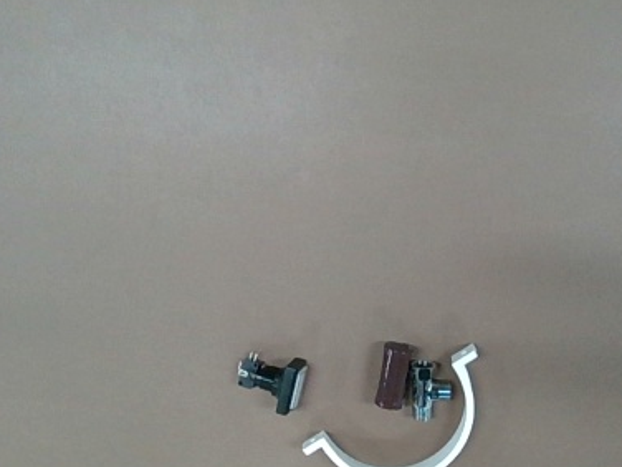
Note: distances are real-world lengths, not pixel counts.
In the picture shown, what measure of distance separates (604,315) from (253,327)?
34.4 centimetres

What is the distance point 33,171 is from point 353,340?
0.35 metres

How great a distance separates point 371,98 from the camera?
0.60 meters

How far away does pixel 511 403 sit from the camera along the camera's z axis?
0.62 m

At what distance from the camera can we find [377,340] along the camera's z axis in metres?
0.63

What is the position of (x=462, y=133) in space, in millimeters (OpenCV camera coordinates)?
(141, -92, 595)

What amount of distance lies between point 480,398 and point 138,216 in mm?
382

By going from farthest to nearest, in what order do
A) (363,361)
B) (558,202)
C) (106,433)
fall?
(106,433)
(363,361)
(558,202)

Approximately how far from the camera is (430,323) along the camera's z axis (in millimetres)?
618

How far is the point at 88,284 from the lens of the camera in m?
0.66

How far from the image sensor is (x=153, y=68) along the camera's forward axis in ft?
2.04

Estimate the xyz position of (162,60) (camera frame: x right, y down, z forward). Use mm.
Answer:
(-136, -159, 621)

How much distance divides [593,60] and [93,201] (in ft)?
1.60

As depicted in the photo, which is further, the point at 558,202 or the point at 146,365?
the point at 146,365

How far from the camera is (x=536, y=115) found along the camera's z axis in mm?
585

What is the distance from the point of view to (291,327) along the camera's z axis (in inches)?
25.01

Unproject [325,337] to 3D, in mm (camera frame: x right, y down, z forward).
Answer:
(15, 103, 632)

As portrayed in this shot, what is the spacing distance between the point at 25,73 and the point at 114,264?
19.6cm

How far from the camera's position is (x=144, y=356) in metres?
0.66

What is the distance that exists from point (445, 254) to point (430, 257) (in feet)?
0.05

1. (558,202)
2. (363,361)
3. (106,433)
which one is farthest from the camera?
(106,433)

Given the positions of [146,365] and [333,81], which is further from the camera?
[146,365]

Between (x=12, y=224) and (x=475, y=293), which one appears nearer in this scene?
(x=475, y=293)
